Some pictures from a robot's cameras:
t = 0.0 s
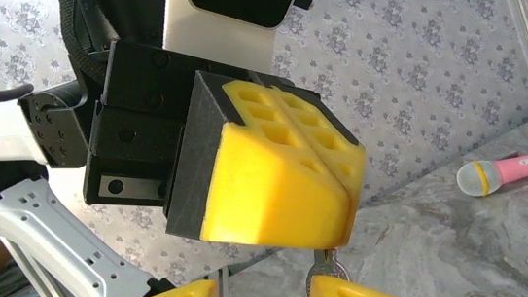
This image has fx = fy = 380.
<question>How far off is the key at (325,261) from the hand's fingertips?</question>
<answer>1.9 cm</answer>
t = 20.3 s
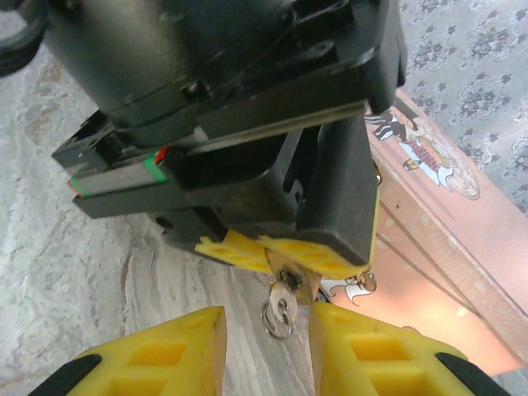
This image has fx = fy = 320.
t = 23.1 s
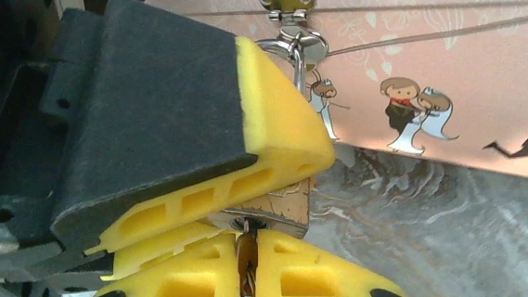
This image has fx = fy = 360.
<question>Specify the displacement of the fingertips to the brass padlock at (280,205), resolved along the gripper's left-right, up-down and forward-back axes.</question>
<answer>right: 0.8 cm / up: 1.2 cm / forward: 0.4 cm</answer>
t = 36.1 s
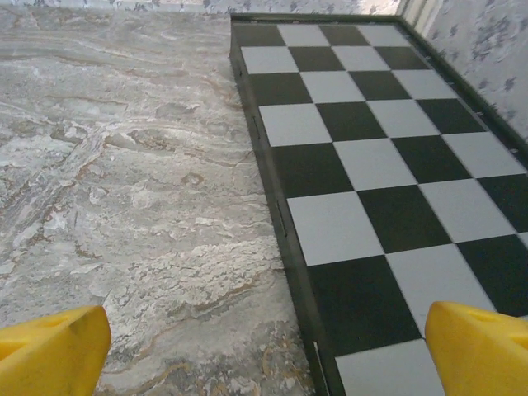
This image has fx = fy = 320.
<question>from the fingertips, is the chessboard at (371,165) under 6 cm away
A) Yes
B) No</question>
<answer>B</answer>
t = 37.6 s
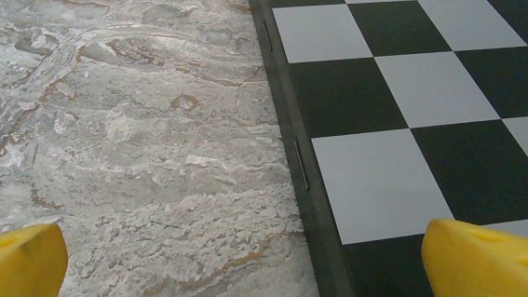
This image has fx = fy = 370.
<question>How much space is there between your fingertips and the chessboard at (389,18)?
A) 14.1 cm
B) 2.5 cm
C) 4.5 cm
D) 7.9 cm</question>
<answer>A</answer>
